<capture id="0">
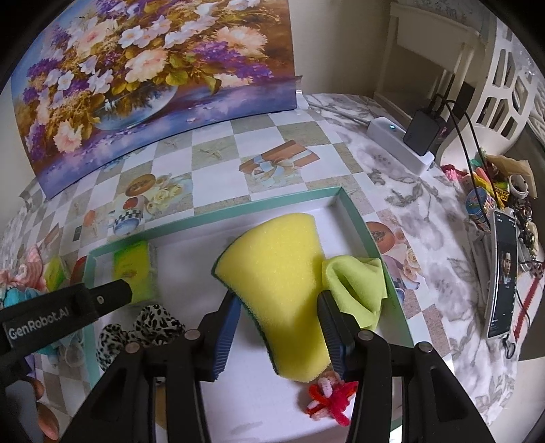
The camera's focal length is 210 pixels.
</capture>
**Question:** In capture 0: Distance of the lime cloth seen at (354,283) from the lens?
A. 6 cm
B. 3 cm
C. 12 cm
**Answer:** C.

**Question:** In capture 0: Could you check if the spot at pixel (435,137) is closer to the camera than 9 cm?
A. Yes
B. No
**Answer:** B.

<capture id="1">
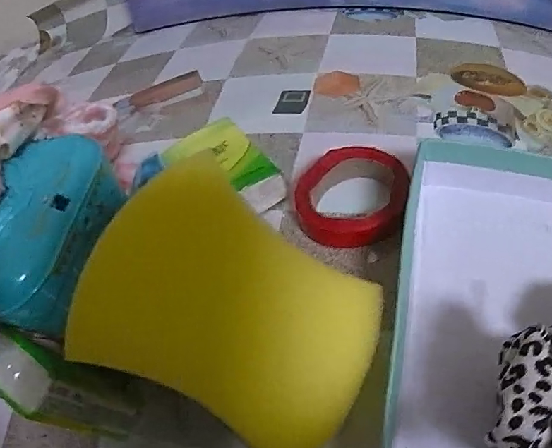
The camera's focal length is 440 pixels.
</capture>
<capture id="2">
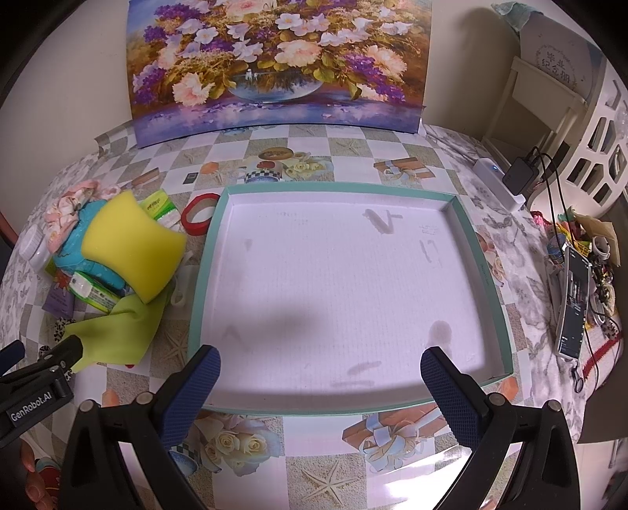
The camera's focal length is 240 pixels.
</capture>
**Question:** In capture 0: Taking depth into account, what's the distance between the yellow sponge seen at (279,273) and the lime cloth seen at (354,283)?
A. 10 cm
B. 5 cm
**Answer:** B.

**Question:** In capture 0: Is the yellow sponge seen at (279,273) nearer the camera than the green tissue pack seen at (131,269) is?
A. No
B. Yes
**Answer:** B.

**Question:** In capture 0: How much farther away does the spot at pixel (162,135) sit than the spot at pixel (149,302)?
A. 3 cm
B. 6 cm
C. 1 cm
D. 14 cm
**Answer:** D.

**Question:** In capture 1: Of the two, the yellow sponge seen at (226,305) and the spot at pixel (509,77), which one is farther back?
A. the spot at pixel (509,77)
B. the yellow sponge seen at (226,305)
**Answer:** A.

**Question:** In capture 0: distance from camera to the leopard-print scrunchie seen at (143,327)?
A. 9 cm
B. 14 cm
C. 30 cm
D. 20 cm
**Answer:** B.

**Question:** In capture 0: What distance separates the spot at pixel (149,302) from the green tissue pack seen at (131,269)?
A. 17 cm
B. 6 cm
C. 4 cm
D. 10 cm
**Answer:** C.

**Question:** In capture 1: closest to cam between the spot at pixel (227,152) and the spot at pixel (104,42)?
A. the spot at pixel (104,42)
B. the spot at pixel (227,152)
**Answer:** B.

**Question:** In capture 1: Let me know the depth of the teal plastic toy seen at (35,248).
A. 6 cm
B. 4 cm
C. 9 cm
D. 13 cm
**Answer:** D.

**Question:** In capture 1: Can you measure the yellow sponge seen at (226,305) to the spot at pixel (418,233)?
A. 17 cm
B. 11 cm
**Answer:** B.

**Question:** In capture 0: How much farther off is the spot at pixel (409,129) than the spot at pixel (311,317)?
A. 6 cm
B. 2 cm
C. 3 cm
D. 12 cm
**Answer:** D.

